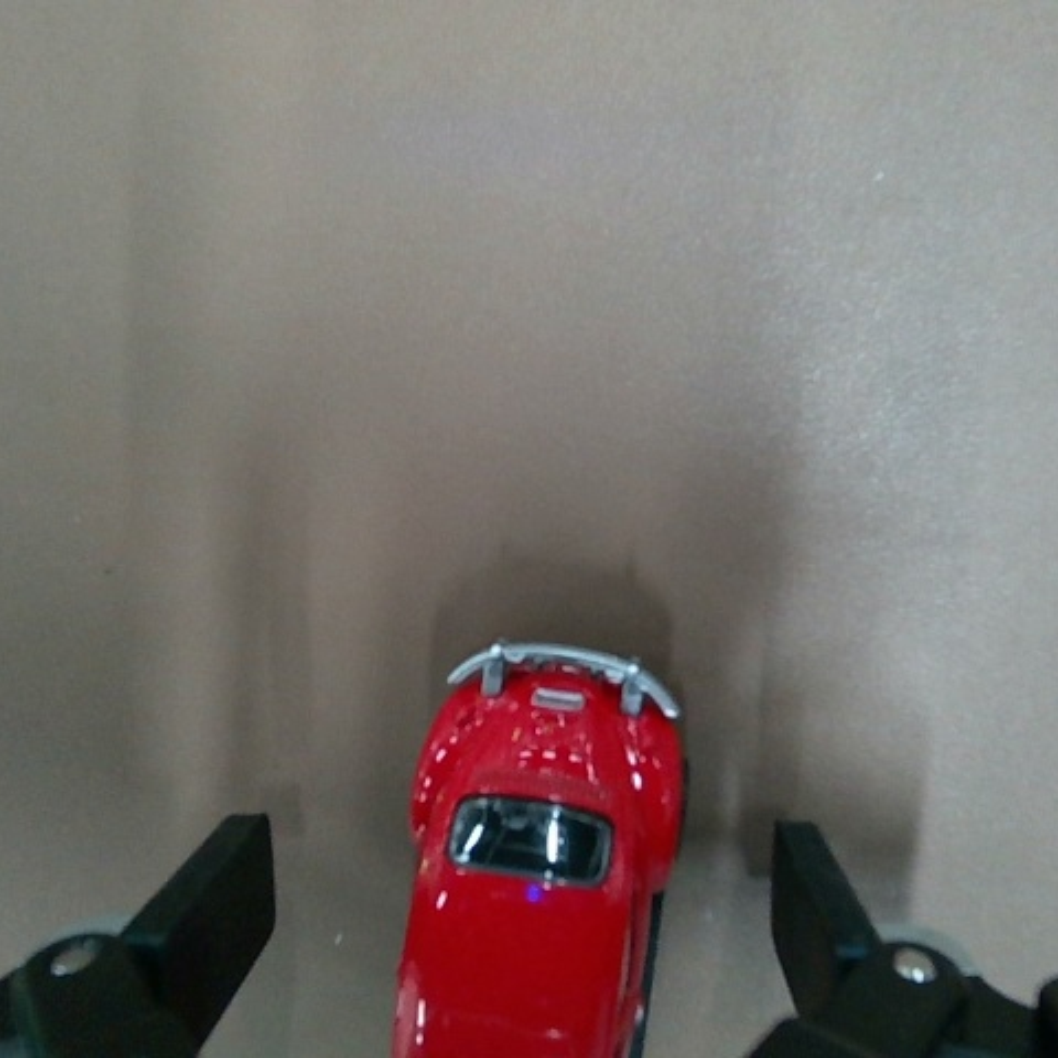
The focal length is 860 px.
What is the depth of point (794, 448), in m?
0.148
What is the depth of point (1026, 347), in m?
0.142
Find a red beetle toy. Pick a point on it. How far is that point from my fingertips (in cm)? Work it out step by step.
Where the fingertips would meet: pixel (531, 843), depth ≈ 16.4 cm
Red beetle toy: pixel (536, 865), depth ≈ 12.2 cm
Ahead = object depth - fingertip depth = 12.2 - 16.4 = -4.2 cm
Right of the fingertips ≈ 0.4 cm
Down from the fingertips ≈ -1.2 cm
Total distance = sqrt(ahead^2 + right^2 + down^2) = sqrt((-4.2)^2 + 0.4^2 + (-1.2)^2) = 4.4 cm
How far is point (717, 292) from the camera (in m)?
0.146
